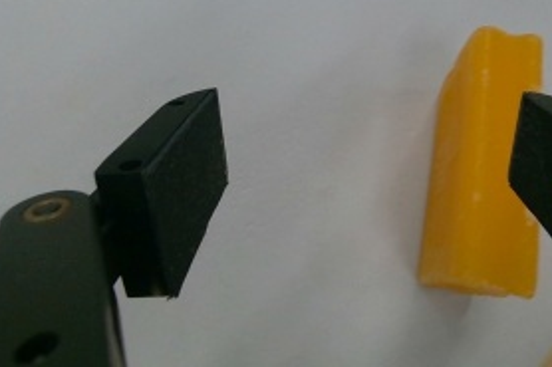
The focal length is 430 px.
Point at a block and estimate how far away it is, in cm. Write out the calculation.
Position in the image: (487, 169)
Opposite edges: (475, 292), (506, 34)
Size in the image = √((506 - 475)² + (292 - 34)²) = 260 px
Physical size ≈ 10.5 cm
Depth = focal length · physical size / size in the image = 430 · 10.5 / 260 = 17.4 cm
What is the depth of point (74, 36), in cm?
24.1
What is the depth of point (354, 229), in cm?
21.5
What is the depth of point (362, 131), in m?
0.234
